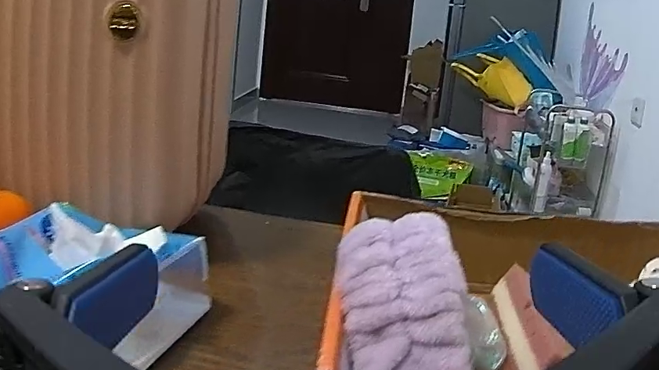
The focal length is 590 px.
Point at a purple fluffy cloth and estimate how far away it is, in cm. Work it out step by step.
Position in the image: (400, 303)
Opposite edges: (341, 309), (469, 305)
Apparent span = √((469 - 341)² + (309 - 305)²) = 128 px
Physical span ≈ 5.7 cm
Distance from the camera = focal length · physical span / apparent span = 590 · 5.7 / 128 = 26.3 cm
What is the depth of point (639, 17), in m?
1.779
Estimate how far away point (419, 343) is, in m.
0.237
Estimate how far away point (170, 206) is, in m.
0.416
